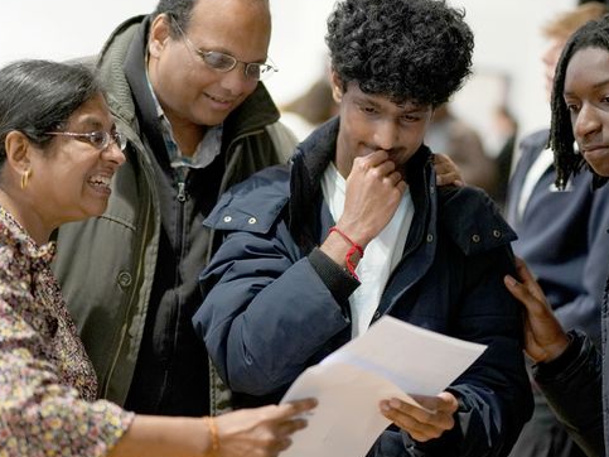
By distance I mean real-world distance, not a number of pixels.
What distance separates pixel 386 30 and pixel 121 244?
0.70 meters

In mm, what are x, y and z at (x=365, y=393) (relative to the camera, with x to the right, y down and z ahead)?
(101, 276, 2072)

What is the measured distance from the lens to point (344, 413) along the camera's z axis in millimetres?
2097

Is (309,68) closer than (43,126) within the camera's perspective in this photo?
No

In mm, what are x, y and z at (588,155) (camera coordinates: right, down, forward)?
(518, -132, 2241)

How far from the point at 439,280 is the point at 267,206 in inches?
14.2

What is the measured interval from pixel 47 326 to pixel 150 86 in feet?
2.71

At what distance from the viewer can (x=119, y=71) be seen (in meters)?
2.71

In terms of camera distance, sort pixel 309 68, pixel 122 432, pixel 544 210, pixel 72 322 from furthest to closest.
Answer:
pixel 309 68 → pixel 544 210 → pixel 72 322 → pixel 122 432

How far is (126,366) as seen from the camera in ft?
8.14

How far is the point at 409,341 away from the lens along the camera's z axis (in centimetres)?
197

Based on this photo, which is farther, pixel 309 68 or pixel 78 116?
pixel 309 68

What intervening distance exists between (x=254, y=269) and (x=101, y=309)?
1.23 ft

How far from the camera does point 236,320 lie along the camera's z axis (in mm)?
2246

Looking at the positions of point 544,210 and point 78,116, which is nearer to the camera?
point 78,116

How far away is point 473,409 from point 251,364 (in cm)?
41

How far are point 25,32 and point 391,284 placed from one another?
7436mm

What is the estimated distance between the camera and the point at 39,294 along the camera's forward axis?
81.4 inches

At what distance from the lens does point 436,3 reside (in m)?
2.33

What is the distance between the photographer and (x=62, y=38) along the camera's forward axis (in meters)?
9.30

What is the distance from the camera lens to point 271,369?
86.4 inches

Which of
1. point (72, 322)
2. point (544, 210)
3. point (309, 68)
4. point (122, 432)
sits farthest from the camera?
point (309, 68)

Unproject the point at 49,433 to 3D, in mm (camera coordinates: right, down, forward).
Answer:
(-377, 304, 1848)
